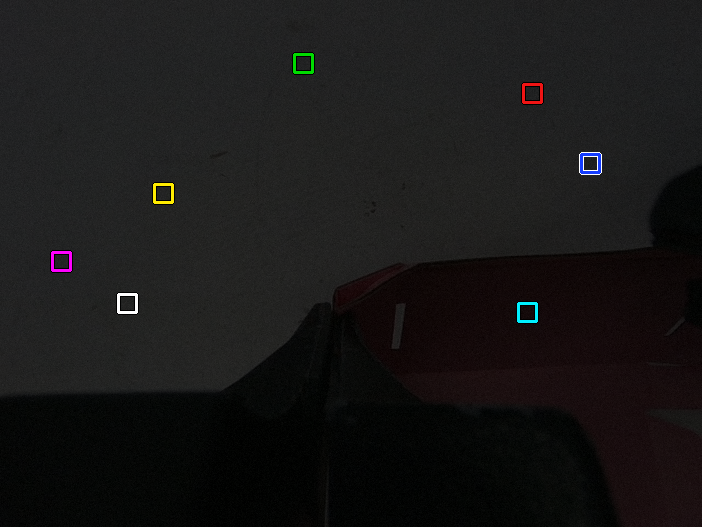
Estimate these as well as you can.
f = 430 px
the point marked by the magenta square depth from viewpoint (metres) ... 0.267
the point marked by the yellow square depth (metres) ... 0.281
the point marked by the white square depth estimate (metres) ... 0.253
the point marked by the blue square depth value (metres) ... 0.270
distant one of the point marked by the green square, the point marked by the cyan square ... point marked by the green square
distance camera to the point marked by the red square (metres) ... 0.293
